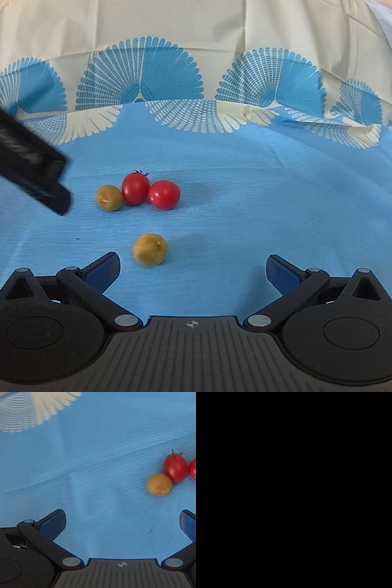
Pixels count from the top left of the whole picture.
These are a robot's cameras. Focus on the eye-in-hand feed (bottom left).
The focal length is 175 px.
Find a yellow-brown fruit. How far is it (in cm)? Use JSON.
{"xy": [160, 485], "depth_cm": 19.1}
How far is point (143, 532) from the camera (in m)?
0.184
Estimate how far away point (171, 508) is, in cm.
19.4
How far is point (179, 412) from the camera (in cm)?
25.8
